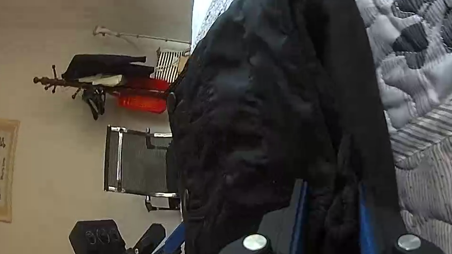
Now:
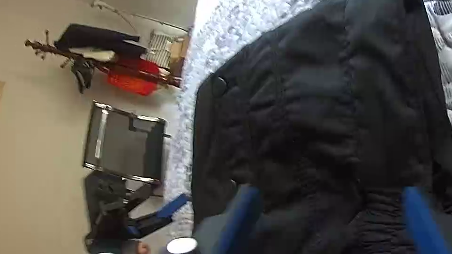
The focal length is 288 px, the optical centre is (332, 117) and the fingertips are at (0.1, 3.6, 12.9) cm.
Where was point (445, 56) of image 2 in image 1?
[379, 26]
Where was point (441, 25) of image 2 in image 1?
out of view
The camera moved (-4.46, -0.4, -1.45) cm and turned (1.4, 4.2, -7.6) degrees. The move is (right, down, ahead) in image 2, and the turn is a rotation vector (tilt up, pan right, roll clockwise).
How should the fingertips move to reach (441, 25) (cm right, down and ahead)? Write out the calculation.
Same point in image 1: out of view, so can't triangulate
Depth by eye: about 15.1 cm
Right of the camera: about 6.3 cm
Down from the camera: about -5.3 cm
Offset = (right, down, depth) - fingertips = (6.3, -5.3, 15.1) - (0.1, 3.6, 12.9) = (6.2, -8.9, 2.2) cm
Is that point where the fingertips would close? no
